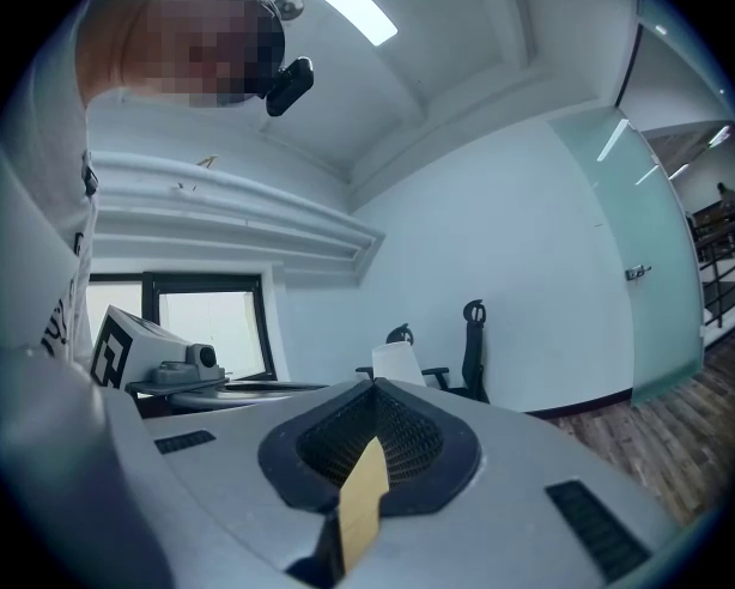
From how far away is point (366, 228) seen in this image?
1639mm

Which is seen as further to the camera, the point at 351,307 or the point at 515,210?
the point at 351,307

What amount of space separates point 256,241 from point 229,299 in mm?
539

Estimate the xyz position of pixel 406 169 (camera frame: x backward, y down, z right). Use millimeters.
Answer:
(-1663, -1325, 405)

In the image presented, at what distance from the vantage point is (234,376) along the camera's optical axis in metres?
1.20

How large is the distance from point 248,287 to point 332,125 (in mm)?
1954

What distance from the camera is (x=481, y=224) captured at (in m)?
1.25

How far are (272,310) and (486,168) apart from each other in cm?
212.6

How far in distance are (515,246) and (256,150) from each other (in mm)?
2484

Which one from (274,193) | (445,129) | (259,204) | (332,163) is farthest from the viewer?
(332,163)

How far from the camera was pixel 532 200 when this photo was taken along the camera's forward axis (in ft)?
3.20

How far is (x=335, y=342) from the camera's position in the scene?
1693 millimetres

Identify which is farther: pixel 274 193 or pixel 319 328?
pixel 319 328

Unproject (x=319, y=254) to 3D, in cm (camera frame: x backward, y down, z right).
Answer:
(-180.8, -41.1, -49.9)

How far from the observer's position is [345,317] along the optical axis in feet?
6.10

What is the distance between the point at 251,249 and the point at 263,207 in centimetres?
39.0

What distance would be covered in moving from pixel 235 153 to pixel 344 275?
165.4 cm

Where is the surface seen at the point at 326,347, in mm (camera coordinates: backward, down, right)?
(-1608, 488, -379)

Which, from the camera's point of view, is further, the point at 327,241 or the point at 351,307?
the point at 351,307

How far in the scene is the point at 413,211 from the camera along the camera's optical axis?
1.63 m

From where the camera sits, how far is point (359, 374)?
1763mm

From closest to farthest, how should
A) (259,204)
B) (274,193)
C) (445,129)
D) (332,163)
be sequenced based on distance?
(274,193)
(259,204)
(445,129)
(332,163)

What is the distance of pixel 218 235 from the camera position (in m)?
1.09
